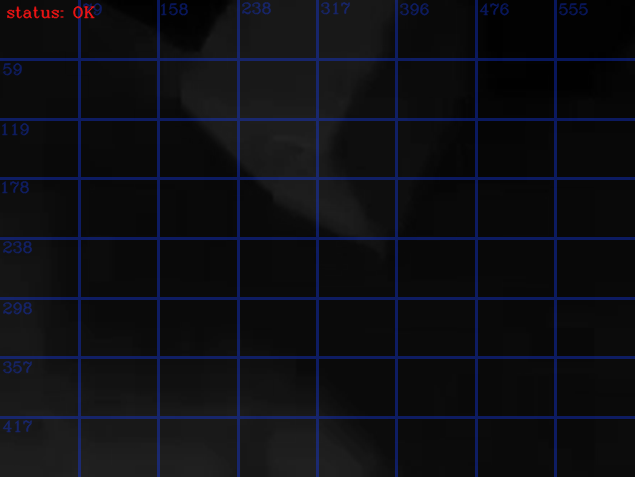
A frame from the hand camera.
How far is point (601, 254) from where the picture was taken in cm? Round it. 9 centimeters
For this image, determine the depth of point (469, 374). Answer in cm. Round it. 9 centimeters
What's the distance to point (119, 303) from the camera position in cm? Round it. 10 centimeters
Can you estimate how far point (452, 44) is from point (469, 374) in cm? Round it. 3 centimeters
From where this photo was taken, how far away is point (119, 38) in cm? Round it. 11 centimeters
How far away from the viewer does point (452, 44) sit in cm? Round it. 9 centimeters
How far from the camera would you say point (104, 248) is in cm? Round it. 10 centimeters
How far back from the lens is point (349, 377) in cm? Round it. 9 centimeters
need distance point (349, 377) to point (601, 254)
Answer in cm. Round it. 3 centimeters
